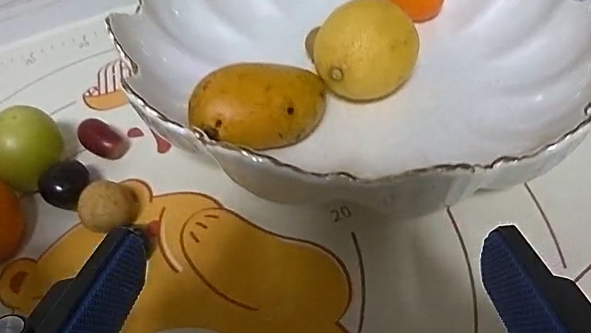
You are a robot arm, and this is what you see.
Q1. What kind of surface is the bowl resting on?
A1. A mat with cartoon prints

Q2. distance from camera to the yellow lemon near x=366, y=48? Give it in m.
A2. 0.230 m

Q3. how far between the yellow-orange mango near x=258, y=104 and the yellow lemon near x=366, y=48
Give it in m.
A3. 0.063 m

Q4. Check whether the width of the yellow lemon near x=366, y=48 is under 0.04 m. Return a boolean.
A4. false

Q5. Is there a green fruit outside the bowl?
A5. Yes, a round green fruit is outside the bowl on the left.

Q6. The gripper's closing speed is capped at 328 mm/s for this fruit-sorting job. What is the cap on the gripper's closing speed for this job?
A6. The gripper's closing speed is capped at 328 mm/s.

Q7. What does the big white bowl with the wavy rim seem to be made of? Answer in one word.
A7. Ceramic

